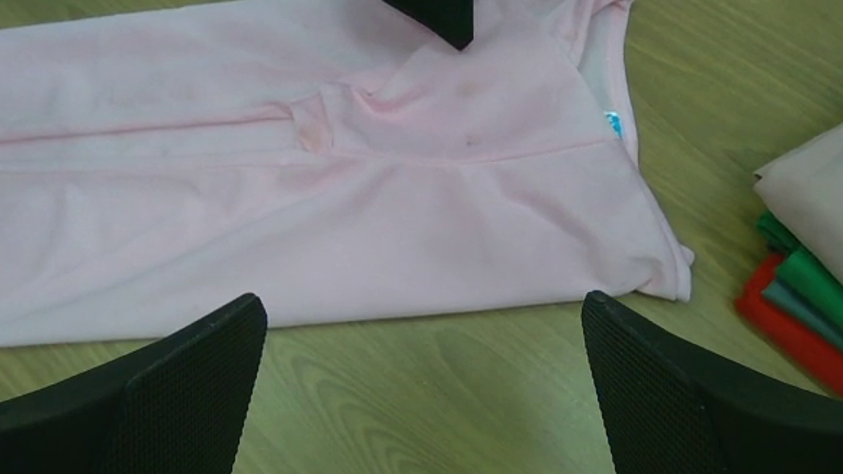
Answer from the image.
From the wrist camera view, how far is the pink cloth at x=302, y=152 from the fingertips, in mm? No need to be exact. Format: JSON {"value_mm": 247}
